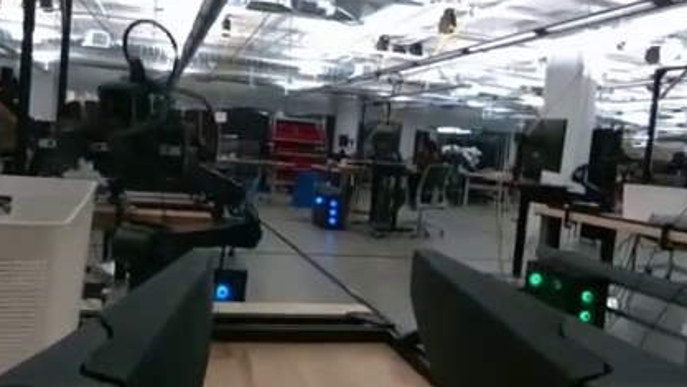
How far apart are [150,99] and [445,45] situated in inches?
244.71

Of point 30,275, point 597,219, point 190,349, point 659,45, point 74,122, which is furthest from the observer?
point 659,45

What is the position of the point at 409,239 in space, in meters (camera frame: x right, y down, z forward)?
(0.706, 0.507, 6.092)

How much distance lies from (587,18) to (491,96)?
1.251 meters

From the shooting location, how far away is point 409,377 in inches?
28.21

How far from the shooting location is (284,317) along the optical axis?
842 millimetres

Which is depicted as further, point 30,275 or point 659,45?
point 659,45

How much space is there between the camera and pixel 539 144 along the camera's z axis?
4147 mm

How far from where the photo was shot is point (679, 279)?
3321 millimetres

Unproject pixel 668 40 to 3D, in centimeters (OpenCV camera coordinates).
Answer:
(322.9, -154.7, 579.8)

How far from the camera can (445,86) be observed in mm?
6562

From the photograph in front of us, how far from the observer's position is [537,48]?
645.0cm

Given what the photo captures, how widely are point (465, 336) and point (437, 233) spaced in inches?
244.61

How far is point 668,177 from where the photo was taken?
12.285ft

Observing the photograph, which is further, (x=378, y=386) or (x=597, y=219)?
(x=597, y=219)

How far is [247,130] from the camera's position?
19.568 feet

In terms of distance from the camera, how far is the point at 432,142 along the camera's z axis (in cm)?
640.5

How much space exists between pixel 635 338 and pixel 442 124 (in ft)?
11.571

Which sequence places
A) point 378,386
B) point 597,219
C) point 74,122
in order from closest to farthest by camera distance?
point 74,122 → point 378,386 → point 597,219

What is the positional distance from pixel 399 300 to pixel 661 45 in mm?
4049

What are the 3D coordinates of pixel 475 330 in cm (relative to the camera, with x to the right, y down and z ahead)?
(2.0, 2.1, 8.5)

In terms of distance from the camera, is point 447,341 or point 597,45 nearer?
point 447,341

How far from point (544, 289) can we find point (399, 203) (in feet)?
9.539
